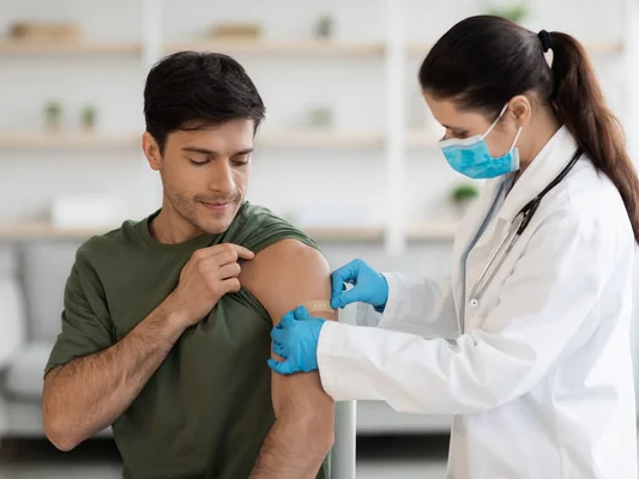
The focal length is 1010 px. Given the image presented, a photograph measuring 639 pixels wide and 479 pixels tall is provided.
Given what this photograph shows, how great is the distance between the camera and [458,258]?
5.67ft

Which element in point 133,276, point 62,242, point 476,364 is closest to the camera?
point 476,364

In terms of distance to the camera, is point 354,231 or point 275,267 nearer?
point 275,267

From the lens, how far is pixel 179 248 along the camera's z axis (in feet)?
5.58

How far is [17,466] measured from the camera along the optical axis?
13.2 ft

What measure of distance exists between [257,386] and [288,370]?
0.13 meters

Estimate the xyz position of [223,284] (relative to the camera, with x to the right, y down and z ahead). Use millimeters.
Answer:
(-147, 69, 1550)

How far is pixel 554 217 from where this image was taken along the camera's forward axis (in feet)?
4.77

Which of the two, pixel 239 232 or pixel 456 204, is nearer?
pixel 239 232

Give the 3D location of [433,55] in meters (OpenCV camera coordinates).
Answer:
(0.17, -0.28, 1.55)

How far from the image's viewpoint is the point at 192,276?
157cm

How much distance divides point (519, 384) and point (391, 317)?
0.46m

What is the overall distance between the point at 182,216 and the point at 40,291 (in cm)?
278

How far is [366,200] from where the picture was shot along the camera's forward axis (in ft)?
16.6

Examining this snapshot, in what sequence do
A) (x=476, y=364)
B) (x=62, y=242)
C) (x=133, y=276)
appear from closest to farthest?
(x=476, y=364)
(x=133, y=276)
(x=62, y=242)

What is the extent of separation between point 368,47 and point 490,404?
348 cm

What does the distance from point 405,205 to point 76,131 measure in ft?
5.51

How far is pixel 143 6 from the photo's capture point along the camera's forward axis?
4.80m

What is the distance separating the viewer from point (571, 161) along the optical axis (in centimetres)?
154

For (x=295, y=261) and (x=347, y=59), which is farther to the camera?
(x=347, y=59)

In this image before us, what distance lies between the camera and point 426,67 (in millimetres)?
1567

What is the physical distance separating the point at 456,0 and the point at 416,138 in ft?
2.62

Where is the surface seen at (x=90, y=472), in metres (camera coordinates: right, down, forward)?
(-0.89, 0.91, 3.94)
